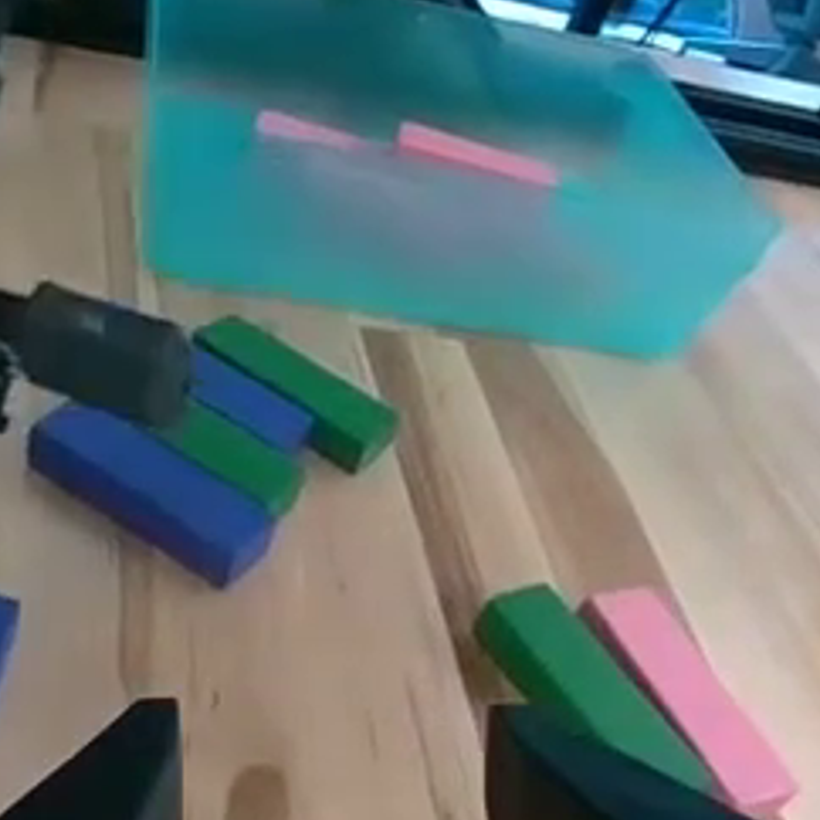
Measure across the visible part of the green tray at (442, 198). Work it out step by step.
Real size ≈ 24.1 cm
Opposite edges: (148, 105), (766, 246)
Apparent size = √((766 - 148)² + (246 - 105)²) = 634 px
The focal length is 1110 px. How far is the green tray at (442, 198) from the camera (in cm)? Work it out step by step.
Distance = focal length · real size / apparent size = 1110 · 24.1 / 634 = 42.2 cm
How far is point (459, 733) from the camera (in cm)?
30.2
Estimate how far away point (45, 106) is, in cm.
50.7
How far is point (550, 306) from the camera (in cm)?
44.5
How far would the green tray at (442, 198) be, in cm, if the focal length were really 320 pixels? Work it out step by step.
Distance = focal length · real size / apparent size = 320 · 24.1 / 634 = 12.2 cm
